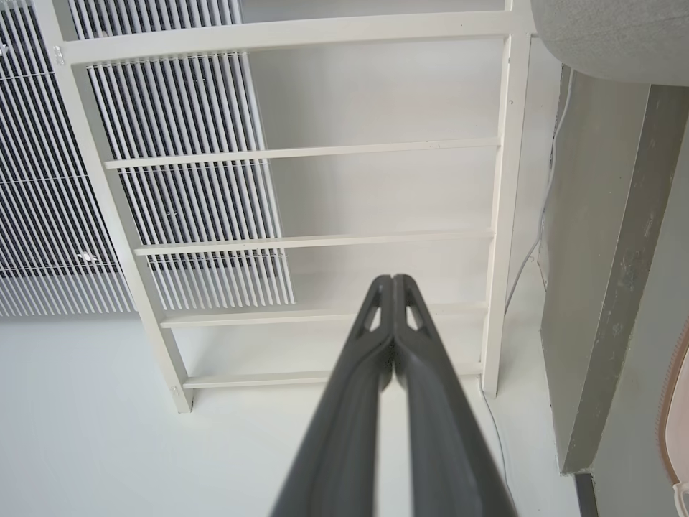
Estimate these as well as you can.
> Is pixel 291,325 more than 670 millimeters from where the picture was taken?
yes
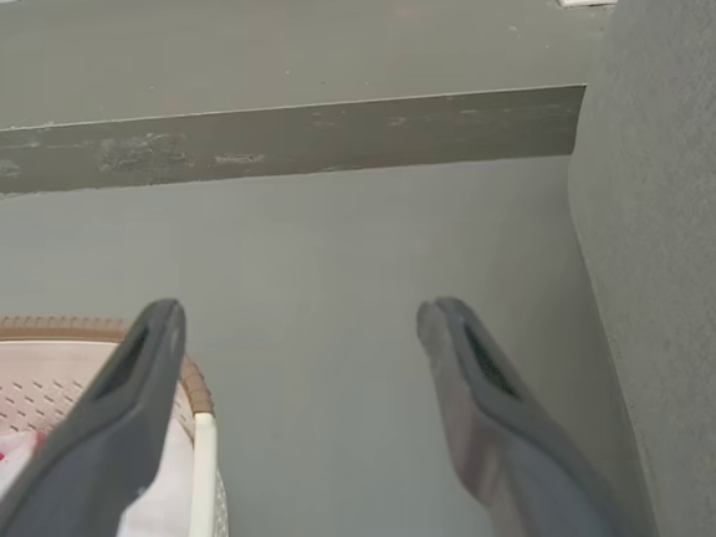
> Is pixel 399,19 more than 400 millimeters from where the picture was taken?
yes
